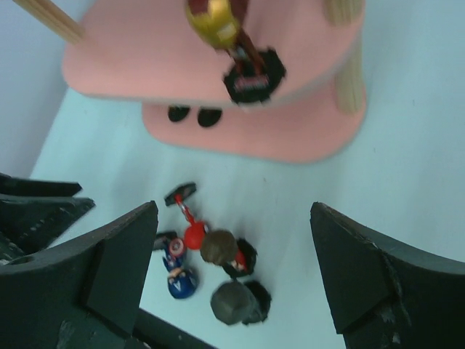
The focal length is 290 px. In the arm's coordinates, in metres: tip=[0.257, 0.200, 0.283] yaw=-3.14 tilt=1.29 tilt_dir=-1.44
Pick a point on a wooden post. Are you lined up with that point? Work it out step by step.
Wooden post: at (341, 12)
Where the gripper would land if it went straight down: (318, 255)
Gap right in the picture ≈ 0.072 m
Gap up in the picture ≈ 0.166 m
Picture right, in the arm's axes = (cos(yaw), sin(yaw)) = (cos(-3.14), sin(-3.14)) = (-1.000, -0.002)
Picture up, in the arm's axes = (-sin(yaw), cos(yaw)) = (0.002, -1.000)
Move = gap right × picture right + gap up × picture up = 0.072 × (-1.000, -0.002) + 0.166 × (0.002, -1.000) = (-0.072, -0.166) m
New position = tip + move = (0.257, 0.200) + (-0.072, -0.166) = (0.185, 0.034) m
Distance to move = √((-0.072)² + (-0.166)²) = 0.181 m
Lined up (within 0.02 m)? 0.181 ≥ 0.02, so no
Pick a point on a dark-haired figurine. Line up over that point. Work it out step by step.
Dark-haired figurine: at (237, 302)
Where the gripper would land if it went straight down: (318, 255)
Gap right in the picture ≈ -0.077 m
Gap up in the picture ≈ -0.055 m
Picture right, in the arm's axes = (cos(yaw), sin(yaw)) = (cos(-3.14), sin(-3.14)) = (-1.000, -0.002)
Picture up, in the arm's axes = (-sin(yaw), cos(yaw)) = (0.002, -1.000)
Move = gap right × picture right + gap up × picture up = -0.077 × (-1.000, -0.002) + (-0.055) × (0.002, -1.000) = (0.077, 0.055) m
New position = tip + move = (0.257, 0.200) + (0.077, 0.055) = (0.334, 0.255) m
Distance to move = √(0.077² + 0.055²) = 0.095 m
Lined up already (within 0.02 m)? 0.095 ≥ 0.02, so no
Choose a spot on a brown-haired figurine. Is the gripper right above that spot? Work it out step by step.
Brown-haired figurine: at (235, 254)
Where the gripper would land if it went straight down: (318, 255)
Gap right in the picture ≈ -0.092 m
Gap up in the picture ≈ -0.001 m
Picture right, in the arm's axes = (cos(yaw), sin(yaw)) = (cos(-3.14), sin(-3.14)) = (-1.000, -0.002)
Picture up, in the arm's axes = (-sin(yaw), cos(yaw)) = (0.002, -1.000)
Move = gap right × picture right + gap up × picture up = -0.092 × (-1.000, -0.002) + (-0.001) × (0.002, -1.000) = (0.092, 0.001) m
New position = tip + move = (0.257, 0.200) + (0.092, 0.001) = (0.349, 0.201) m
Distance to move = √(0.092² + 0.001²) = 0.092 m
Lined up (within 0.02 m)? 0.092 ≥ 0.02, so no
